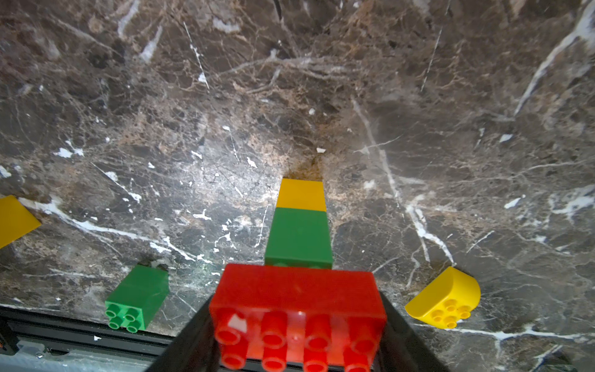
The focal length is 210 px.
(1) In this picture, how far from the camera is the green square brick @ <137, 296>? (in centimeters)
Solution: Roughly 18.7 centimeters from the viewpoint.
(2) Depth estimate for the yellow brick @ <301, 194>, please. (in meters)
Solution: About 0.141 meters.
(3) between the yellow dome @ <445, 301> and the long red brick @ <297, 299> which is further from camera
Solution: The yellow dome sits farther back.
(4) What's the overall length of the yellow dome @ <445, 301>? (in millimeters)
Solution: I make the yellow dome @ <445, 301> about 59 millimeters.
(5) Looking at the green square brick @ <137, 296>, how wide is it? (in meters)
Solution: Around 0.042 meters across.
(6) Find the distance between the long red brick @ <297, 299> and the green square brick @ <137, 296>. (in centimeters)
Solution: It's about 18.9 centimeters.
